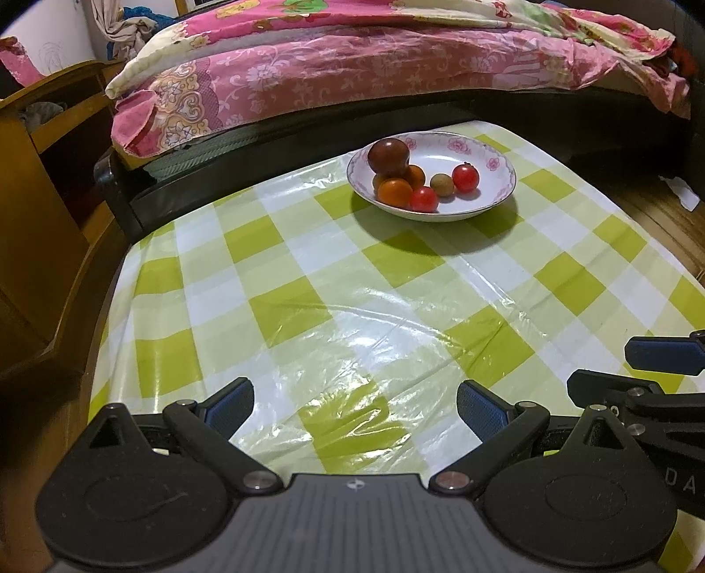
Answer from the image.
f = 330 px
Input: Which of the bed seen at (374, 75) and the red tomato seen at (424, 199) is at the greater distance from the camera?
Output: Between the bed seen at (374, 75) and the red tomato seen at (424, 199), the object deeper in the scene is the bed.
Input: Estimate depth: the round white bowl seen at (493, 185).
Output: The round white bowl seen at (493, 185) lies at roughly 31.4 centimetres from the camera.
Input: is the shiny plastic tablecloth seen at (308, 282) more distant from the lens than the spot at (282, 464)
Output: Yes
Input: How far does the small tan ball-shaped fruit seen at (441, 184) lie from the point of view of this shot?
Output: Seen from the camera, the small tan ball-shaped fruit seen at (441, 184) lies at a depth of 31.0 centimetres.
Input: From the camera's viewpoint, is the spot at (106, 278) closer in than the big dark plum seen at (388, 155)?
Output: No
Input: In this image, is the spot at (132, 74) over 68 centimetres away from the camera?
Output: No
